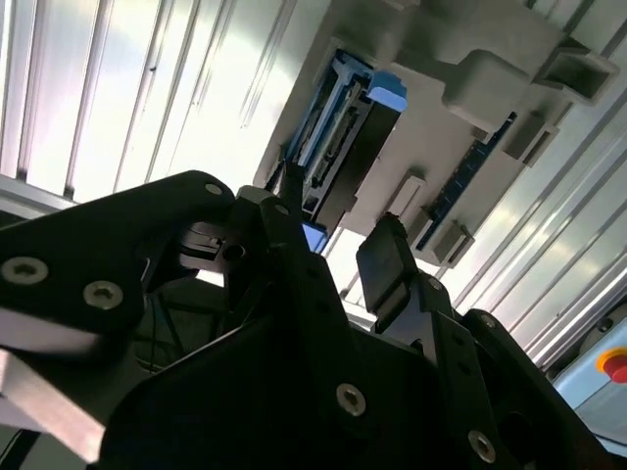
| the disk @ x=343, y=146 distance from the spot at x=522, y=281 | 0.329 m |
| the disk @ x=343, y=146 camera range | 0.175 m |
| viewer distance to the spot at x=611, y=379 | 0.431 m |
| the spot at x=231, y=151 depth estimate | 0.335 m |
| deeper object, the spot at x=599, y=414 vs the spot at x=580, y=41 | the spot at x=599, y=414 |
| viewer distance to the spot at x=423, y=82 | 0.303 m |
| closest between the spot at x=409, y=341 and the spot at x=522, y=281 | the spot at x=409, y=341 |
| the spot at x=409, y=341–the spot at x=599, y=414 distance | 0.525 m |
